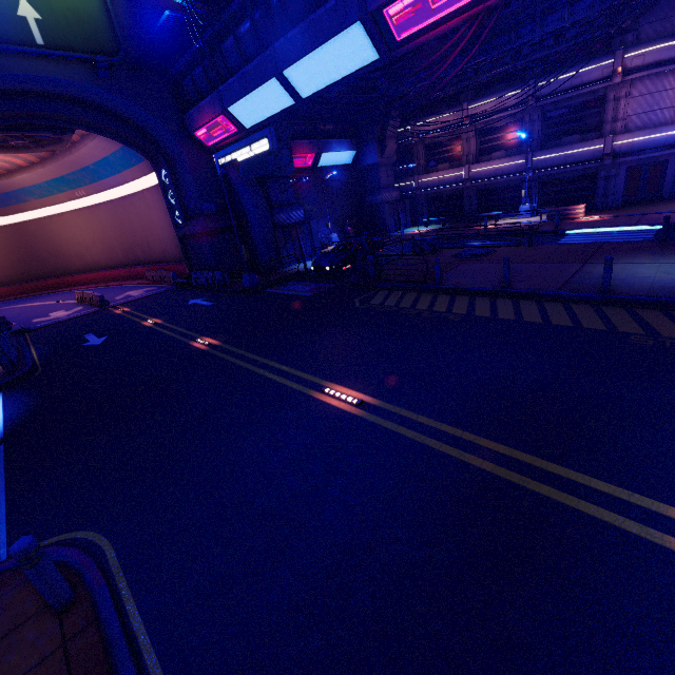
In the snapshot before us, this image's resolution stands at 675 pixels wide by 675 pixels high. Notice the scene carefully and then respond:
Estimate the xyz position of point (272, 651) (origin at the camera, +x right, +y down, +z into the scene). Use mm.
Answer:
(-675, 3263, 3510)

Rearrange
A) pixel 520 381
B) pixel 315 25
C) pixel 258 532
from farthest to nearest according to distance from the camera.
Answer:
pixel 315 25 → pixel 520 381 → pixel 258 532

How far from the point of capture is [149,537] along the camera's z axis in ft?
16.7

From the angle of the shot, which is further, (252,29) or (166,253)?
(166,253)

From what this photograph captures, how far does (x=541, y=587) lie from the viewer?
3621mm

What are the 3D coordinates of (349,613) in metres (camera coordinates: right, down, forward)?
(0.13, 3.03, 3.71)

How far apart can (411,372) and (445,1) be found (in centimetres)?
1111

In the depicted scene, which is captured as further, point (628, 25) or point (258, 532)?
point (628, 25)

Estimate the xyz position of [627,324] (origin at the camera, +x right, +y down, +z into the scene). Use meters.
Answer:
(7.40, -0.34, 8.62)

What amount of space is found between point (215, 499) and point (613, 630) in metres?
5.19

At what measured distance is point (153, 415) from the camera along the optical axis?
8.49 metres

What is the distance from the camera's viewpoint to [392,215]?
3306cm

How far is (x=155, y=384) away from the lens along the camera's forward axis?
10.2 metres

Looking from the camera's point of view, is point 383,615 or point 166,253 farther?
point 166,253

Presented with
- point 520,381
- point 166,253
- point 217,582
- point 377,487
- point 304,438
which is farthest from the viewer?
point 166,253

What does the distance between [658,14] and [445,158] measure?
1471cm

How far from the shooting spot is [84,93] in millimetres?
18688

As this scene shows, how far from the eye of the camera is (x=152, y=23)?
19.4 meters

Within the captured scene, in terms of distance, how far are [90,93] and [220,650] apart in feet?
84.6

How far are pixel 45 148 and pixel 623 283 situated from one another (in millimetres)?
35194

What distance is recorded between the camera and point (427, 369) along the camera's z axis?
8242 mm

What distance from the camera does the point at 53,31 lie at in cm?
1622

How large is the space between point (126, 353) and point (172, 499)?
9.66 meters
